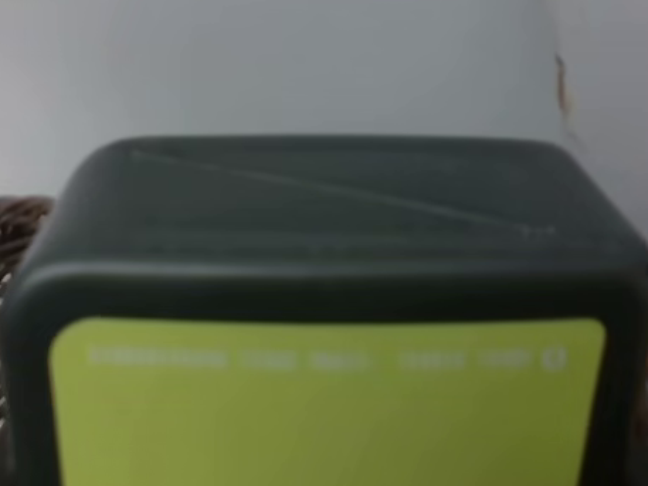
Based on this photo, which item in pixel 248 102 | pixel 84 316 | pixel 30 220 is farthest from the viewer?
pixel 248 102

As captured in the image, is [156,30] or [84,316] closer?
[84,316]

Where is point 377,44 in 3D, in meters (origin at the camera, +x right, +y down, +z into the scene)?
(0.021, -0.078, 0.339)

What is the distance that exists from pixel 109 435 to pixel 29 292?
0.66 inches

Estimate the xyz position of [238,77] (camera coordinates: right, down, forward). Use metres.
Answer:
(-0.038, -0.074, 0.381)

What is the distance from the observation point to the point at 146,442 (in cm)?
8.3

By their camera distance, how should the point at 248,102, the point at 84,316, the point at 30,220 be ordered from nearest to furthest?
the point at 84,316 < the point at 30,220 < the point at 248,102

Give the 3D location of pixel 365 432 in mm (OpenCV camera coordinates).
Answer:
(4, 18, 84)

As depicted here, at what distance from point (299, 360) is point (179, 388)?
1.2 centimetres

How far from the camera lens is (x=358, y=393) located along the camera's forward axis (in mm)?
82

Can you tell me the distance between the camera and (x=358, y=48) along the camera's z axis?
1.132 feet

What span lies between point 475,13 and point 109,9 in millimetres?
161

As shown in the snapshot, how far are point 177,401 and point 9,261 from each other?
29.4 cm

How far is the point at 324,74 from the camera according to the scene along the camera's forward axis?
36.3 centimetres

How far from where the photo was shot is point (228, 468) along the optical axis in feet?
0.279

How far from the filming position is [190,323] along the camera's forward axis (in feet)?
0.255

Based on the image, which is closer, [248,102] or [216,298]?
[216,298]

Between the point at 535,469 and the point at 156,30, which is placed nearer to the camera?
the point at 535,469

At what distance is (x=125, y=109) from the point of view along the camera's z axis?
42.4cm

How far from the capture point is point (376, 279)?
0.078m

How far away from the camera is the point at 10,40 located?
0.412 metres

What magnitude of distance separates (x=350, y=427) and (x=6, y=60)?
392mm
